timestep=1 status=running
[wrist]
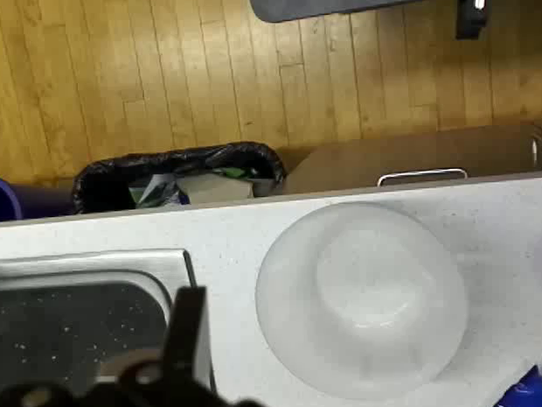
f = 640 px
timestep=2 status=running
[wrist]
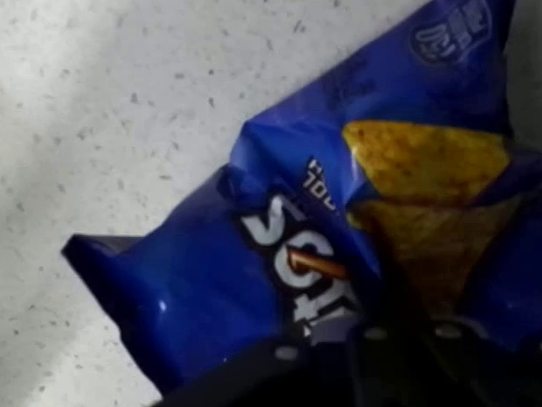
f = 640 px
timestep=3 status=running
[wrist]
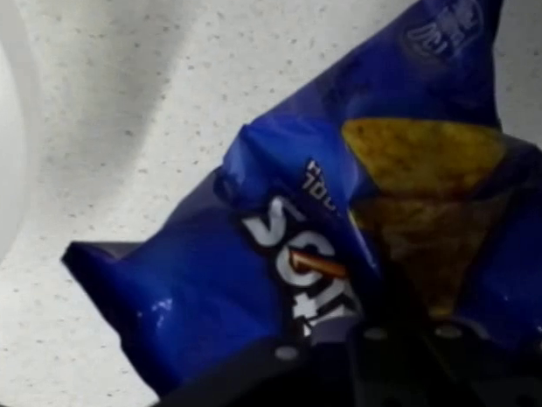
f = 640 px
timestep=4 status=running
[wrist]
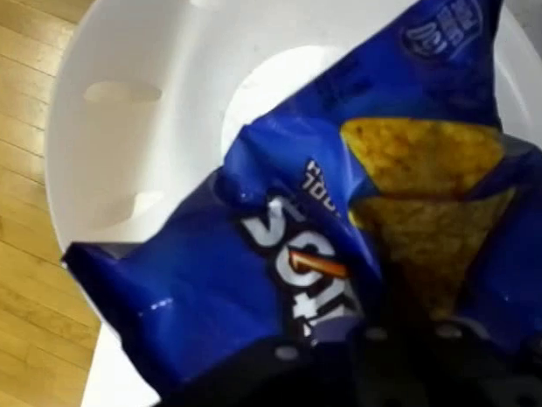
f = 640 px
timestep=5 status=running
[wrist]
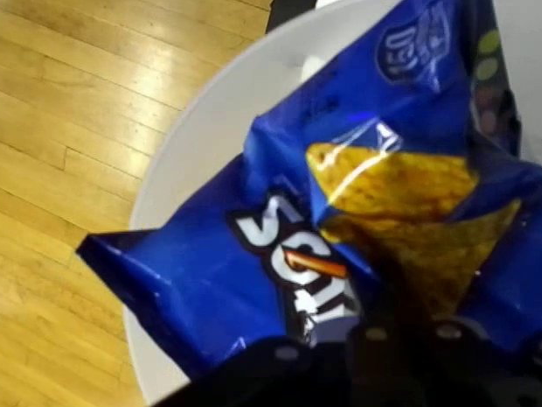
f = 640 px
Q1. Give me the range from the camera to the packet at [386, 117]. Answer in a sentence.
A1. It's about 14.0 cm away.

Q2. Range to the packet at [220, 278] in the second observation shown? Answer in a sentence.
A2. It's about 15.2 cm away.

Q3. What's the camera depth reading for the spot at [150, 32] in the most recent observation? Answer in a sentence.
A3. I'd say 142.1 cm.

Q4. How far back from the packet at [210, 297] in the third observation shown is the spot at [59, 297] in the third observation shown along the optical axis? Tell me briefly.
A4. 20.2 cm behind.

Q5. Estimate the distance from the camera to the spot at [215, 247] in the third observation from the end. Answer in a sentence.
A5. It's 15.1 cm away.

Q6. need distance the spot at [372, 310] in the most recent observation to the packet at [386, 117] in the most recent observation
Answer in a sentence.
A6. I'd say 4.2 cm.

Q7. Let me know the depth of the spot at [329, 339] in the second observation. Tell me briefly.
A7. Around 13.9 cm.

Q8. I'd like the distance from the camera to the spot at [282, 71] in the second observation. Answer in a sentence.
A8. I'd estimate 18.5 cm.

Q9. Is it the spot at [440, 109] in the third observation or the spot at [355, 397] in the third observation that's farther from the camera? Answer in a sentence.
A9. My answer is the spot at [440, 109] in the third observation.

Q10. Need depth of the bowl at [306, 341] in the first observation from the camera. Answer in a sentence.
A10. The depth is 69.1 cm.

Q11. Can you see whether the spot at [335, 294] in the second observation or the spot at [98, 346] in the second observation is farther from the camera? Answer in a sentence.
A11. The spot at [98, 346] in the second observation is more distant.

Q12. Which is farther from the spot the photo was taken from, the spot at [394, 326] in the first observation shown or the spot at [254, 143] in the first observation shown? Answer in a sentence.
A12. The farther one is the spot at [254, 143] in the first observation shown.

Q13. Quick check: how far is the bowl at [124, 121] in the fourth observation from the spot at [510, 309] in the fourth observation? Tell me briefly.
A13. Best guess: 21.0 cm.

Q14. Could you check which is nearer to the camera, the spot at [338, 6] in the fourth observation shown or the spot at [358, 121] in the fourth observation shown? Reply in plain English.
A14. The spot at [358, 121] in the fourth observation shown, it seems.

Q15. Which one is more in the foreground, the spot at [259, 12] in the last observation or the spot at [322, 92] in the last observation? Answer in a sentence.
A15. It looks like the spot at [322, 92] in the last observation is nearer.

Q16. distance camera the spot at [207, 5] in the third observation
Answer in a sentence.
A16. It's about 28.5 cm away.

